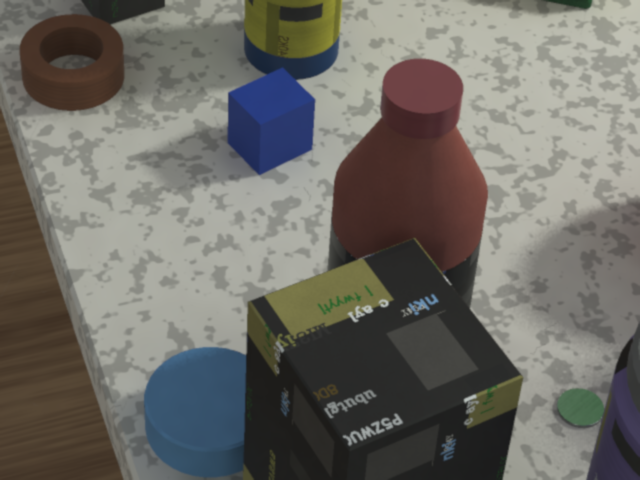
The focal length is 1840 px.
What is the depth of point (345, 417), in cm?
63.3
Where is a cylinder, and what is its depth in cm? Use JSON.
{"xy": [198, 411], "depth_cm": 76.8}
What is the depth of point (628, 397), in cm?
64.4
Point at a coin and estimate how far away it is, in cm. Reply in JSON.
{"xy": [580, 408], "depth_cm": 80.2}
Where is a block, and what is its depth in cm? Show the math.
Pixel: (270, 121)
Edges: (252, 81), (290, 159)
Size in the image = sqrt((290 - 252)^2 + (159 - 81)^2) = 87 px
True size: about 4.2 cm
Depth = focal length * true size / size in the image = 1840 * 4.2 / 87 = 88.8 cm
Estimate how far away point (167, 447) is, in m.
0.76
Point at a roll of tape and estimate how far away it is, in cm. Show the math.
Pixel: (78, 81)
Edges: (21, 64), (123, 60)
Size in the image = sqrt((123 - 21)^2 + (64 - 60)^2) = 102 px
True size: about 5.1 cm
Depth = focal length * true size / size in the image = 1840 * 5.1 / 102 = 92.0 cm
